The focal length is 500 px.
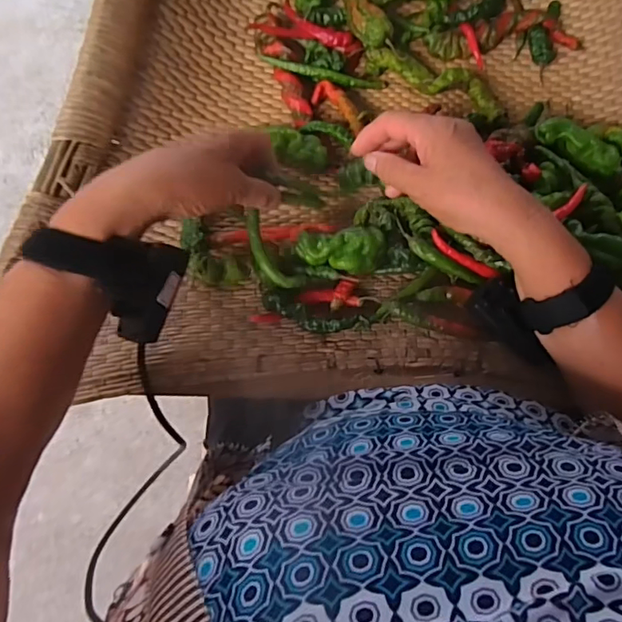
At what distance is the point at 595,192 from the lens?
1.223 feet

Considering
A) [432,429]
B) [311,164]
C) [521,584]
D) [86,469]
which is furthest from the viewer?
[86,469]

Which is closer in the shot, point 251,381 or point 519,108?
point 251,381

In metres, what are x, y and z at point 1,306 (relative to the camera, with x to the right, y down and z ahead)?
(-0.157, -0.006, 0.290)

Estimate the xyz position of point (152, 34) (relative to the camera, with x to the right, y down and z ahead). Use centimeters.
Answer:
(-15.0, -26.9, 47.9)

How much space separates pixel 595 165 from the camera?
1.360ft

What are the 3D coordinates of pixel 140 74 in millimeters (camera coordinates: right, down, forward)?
(-156, -223, 471)

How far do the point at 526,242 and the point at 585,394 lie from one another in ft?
0.404

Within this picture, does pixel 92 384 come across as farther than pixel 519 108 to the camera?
No

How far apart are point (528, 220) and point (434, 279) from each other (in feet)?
0.387

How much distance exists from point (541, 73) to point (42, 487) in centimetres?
91.4

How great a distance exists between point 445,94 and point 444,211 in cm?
24.8

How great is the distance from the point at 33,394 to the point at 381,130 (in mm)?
269

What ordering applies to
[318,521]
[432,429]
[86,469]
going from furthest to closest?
[86,469], [432,429], [318,521]

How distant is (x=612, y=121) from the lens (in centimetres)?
45.3

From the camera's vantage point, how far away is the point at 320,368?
39.1 cm

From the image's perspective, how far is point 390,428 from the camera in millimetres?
295

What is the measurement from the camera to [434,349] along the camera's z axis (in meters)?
0.395

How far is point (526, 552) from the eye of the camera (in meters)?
0.212

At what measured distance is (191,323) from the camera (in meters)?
0.423

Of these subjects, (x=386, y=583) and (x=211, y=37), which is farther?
(x=211, y=37)

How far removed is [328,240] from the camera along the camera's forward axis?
0.407 m

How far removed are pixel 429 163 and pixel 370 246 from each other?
0.096 meters
